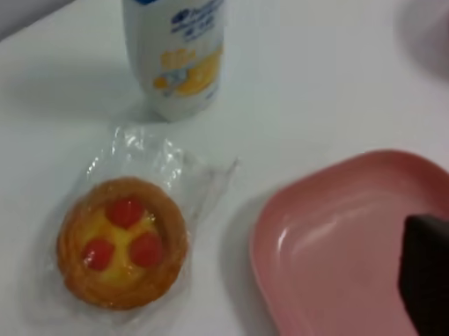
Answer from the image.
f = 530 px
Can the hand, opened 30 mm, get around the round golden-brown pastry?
no
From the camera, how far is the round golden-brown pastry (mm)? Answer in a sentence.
From where the picture was taken, the round golden-brown pastry is about 284 mm away.
